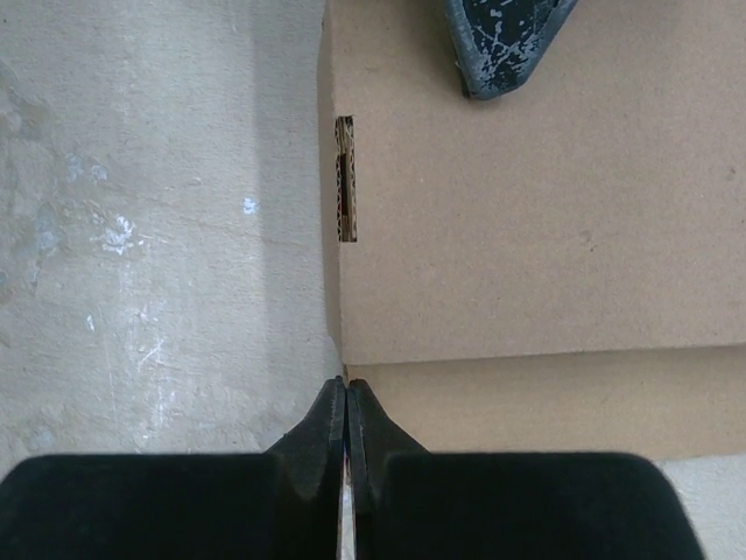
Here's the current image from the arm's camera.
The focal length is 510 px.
I need the distance from the fingertips to the box seen at (574,198).
[A] 369 mm
[B] 169 mm
[C] 36 mm
[D] 78 mm
Answer: [D] 78 mm
